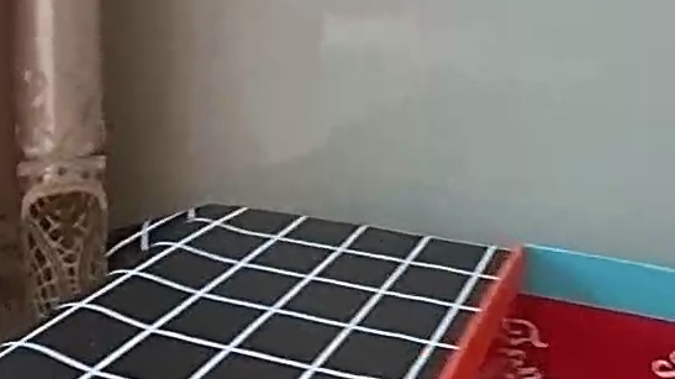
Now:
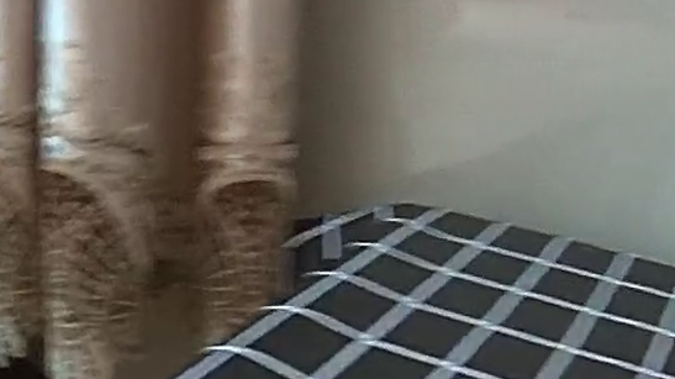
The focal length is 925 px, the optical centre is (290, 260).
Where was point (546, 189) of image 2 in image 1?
[350, 182]
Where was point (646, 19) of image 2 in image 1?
[435, 8]
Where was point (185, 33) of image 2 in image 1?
out of view
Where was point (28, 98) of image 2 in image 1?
out of view
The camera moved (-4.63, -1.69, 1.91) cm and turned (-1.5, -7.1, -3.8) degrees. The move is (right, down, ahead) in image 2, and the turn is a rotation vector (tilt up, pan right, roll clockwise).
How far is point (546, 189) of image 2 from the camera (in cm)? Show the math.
In image 1: (350, 182)
Lens distortion: too large to triangulate
Estimated depth ≈ 57.8 cm
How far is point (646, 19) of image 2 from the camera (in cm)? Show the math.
In image 1: (435, 8)
Lens distortion: too large to triangulate
Estimated depth ≈ 51.5 cm
